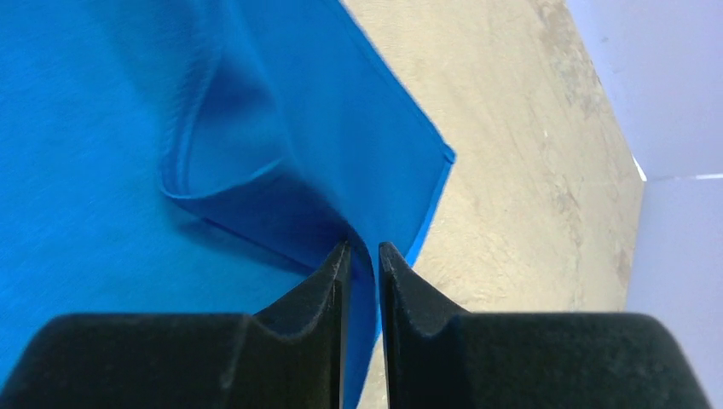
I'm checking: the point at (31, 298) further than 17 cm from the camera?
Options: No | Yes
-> No
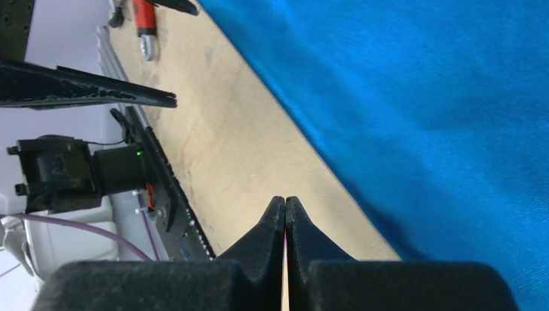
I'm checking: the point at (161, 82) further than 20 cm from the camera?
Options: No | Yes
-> Yes
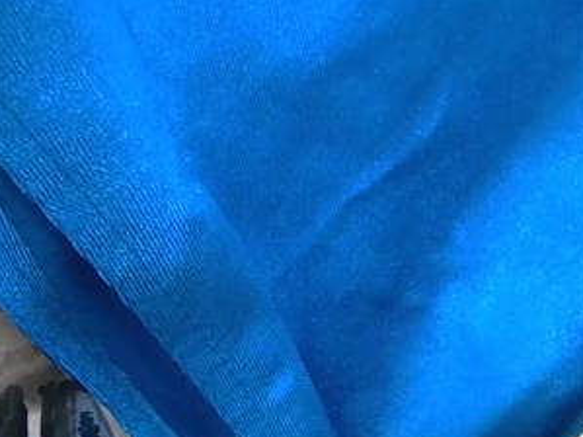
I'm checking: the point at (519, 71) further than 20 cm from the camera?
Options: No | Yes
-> No
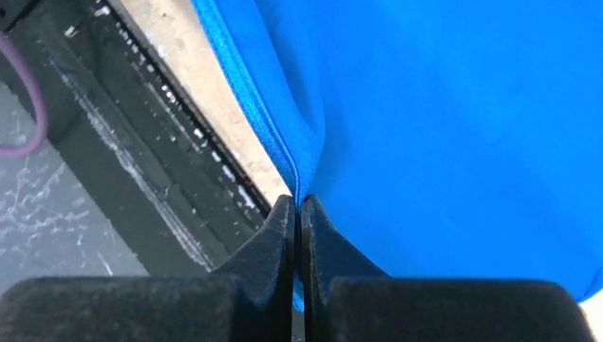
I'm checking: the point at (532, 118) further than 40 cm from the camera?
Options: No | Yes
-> No
